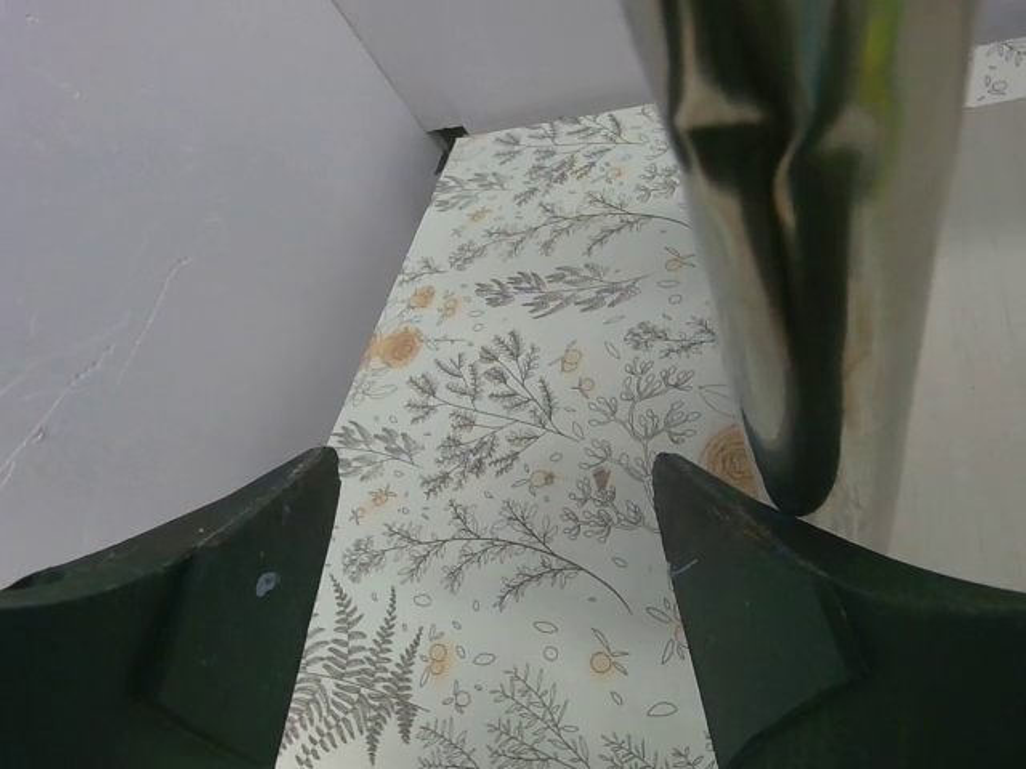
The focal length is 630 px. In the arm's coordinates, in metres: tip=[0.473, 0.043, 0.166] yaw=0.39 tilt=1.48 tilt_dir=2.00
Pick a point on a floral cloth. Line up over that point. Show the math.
Floral cloth: pixel (497, 625)
Going straight down, the gripper lands at: (640, 612)
Offset right in the image ≈ -0.066 m
Offset up in the image ≈ 0.001 m
Image right, in the arm's axes = (cos(yaw), sin(yaw)) = (cos(0.39), sin(0.39)) = (0.925, 0.380)
Image up, in the arm's axes = (-sin(yaw), cos(yaw)) = (-0.380, 0.925)
Move = offset right × image right + offset up × image up = -0.066 × (0.925, 0.380) + 0.001 × (-0.380, 0.925) = (-0.061, -0.024) m
Target = tip + move = (0.473, 0.043) + (-0.061, -0.024) = (0.412, 0.019) m
Length of the move = √((-0.061)² + (-0.024)²) = 0.066 m
Lined up already (within 0.02 m)? 0.066 ≥ 0.02, so no
